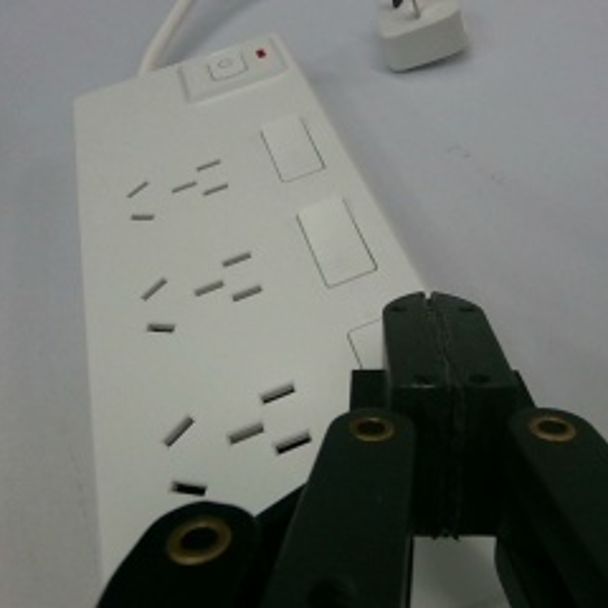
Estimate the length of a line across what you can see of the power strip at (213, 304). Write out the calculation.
Real size ≈ 8.7 cm
Edges: (87, 313), (418, 291)
Apparent size = sqrt((418 - 87)^2 + (313 - 291)^2) = 332 px
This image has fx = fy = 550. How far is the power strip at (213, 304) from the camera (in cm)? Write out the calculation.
Depth = focal length * real size / apparent size = 550 * 8.7 / 332 = 14.4 cm
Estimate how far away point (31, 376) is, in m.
0.165
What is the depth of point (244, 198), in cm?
16.2
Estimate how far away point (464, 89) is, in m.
0.221
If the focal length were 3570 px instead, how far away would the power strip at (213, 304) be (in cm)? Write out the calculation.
Depth = focal length * real size / apparent size = 3570 * 8.7 / 332 = 93.6 cm
